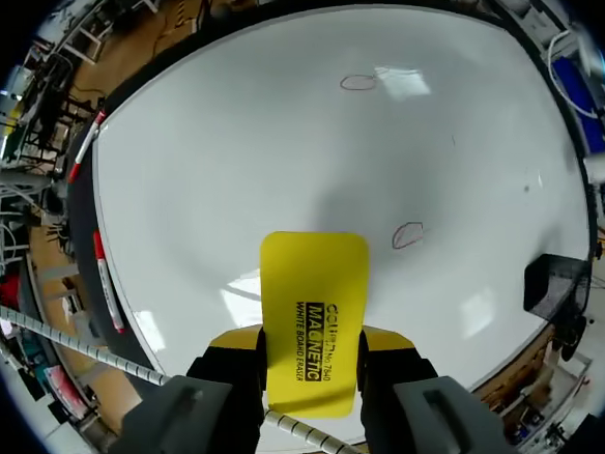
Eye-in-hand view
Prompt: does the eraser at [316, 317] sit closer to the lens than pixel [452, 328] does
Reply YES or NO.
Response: YES.

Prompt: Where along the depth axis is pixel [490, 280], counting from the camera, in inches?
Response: 6.9 in.

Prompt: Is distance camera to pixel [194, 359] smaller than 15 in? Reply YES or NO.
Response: YES.

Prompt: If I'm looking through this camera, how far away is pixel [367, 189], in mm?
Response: Its depth is about 186 mm.

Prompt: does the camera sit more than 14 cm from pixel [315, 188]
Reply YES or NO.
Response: YES.

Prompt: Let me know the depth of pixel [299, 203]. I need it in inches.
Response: Approximately 7.5 in.

